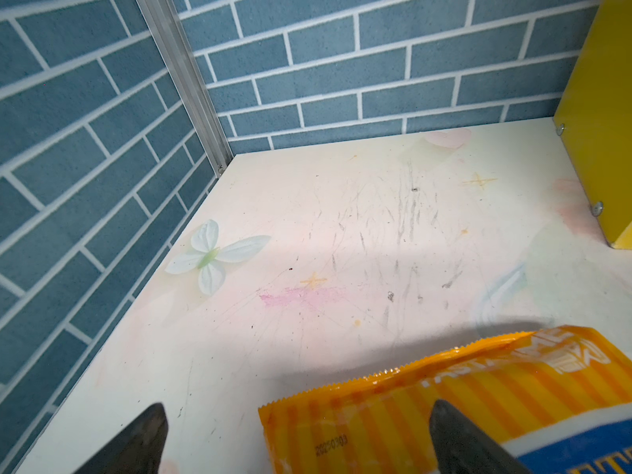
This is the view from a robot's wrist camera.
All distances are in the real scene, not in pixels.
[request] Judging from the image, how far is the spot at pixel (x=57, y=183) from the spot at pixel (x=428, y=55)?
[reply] 17.7 in
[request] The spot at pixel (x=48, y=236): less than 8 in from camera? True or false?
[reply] False
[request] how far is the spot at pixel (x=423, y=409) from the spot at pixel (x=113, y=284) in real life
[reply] 14.0 in
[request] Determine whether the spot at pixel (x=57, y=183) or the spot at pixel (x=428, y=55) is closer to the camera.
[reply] The spot at pixel (x=57, y=183)
